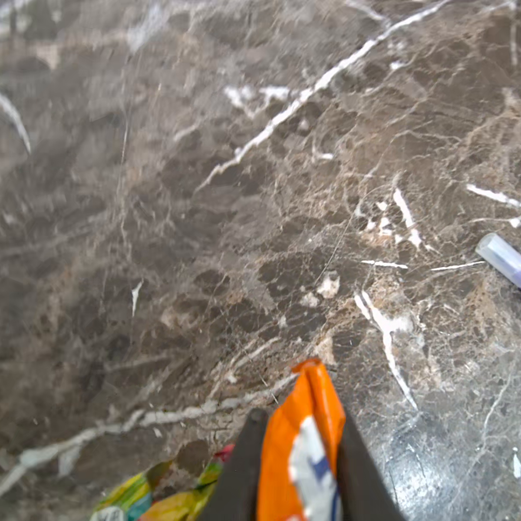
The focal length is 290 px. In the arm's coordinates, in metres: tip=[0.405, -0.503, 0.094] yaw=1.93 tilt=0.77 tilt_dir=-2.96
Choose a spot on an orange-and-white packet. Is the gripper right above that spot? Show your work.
Orange-and-white packet: at (312, 397)
Where the gripper would land: (297, 424)
Error right in the image ≈ 0.003 m
Error up in the image ≈ 0.010 m
Image right, in the arm's axes = (cos(yaw), sin(yaw)) = (cos(1.93), sin(1.93)) = (-0.352, 0.936)
Image up, in the arm's axes = (-sin(yaw), cos(yaw)) = (-0.936, -0.352)
Move = error right × image right + error up × image up = 0.003 × (-0.352, 0.936) + 0.010 × (-0.936, -0.352) = (-0.010, -0.001) m
Target = tip + move = (0.405, -0.503) + (-0.010, -0.001) = (0.395, -0.504) m
Distance to move = √((-0.010)² + (-0.001)²) = 0.010 m
Lined up (within 0.02 m)? 0.010 < 0.02, so yes
